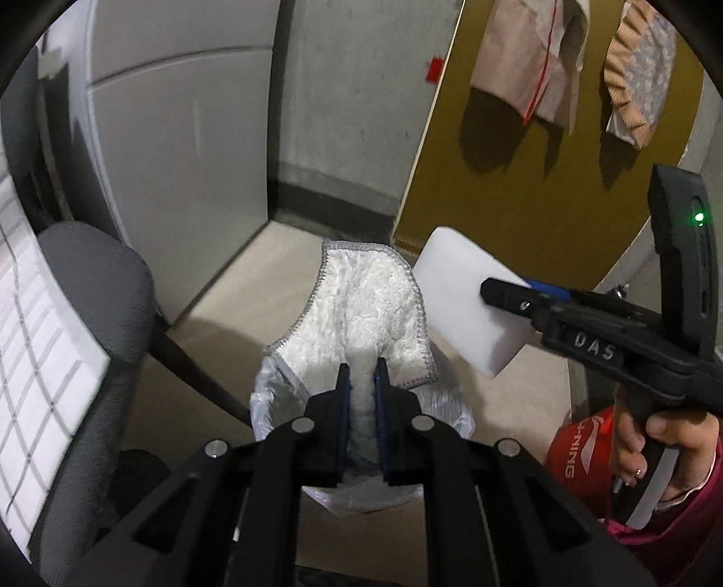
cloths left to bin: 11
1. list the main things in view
white cloth, lined bin, grippers, hand, chair, red bag, hanging fabrics
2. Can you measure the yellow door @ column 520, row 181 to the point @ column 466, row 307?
620 mm
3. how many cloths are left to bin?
11 cloths
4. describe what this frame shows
A black gripper holds a fluffy white cloth over a bin lined with a plastic bag, while a hand on the right grips a second black device marked DAS.
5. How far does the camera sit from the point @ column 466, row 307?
189 mm
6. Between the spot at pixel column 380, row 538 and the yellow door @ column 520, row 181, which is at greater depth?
the yellow door @ column 520, row 181
